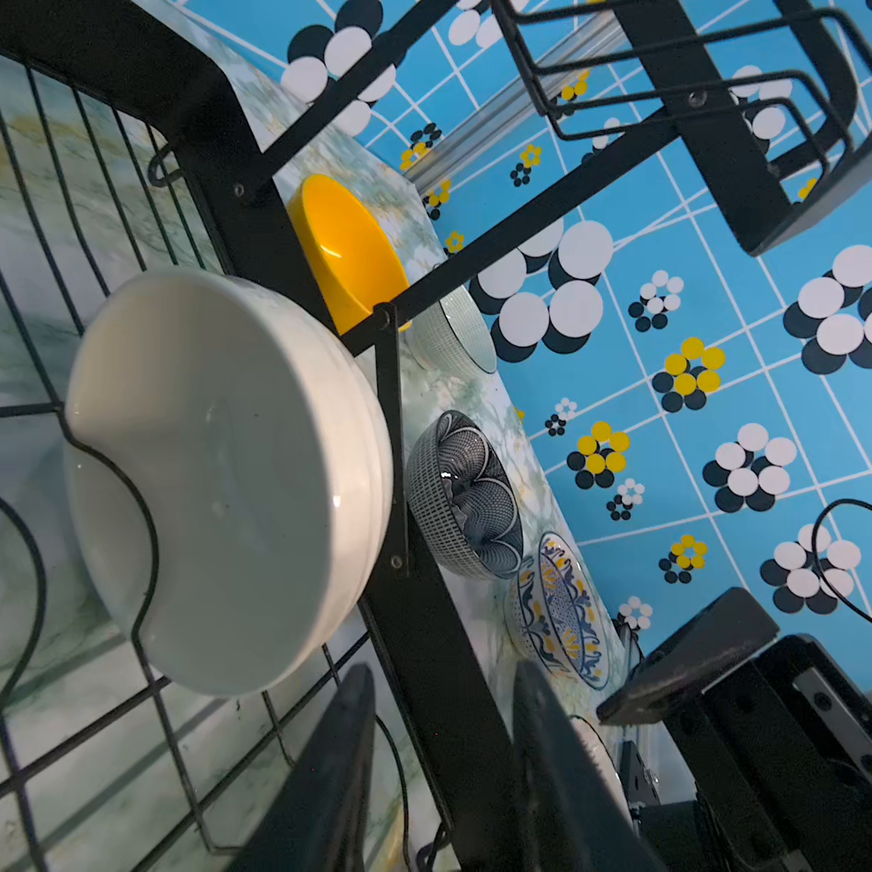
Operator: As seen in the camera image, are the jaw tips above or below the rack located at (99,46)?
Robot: Below
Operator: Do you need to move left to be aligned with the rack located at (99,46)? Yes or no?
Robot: Yes
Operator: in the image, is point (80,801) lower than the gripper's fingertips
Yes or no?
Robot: Yes
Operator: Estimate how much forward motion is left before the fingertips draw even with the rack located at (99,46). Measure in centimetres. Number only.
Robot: 20.7
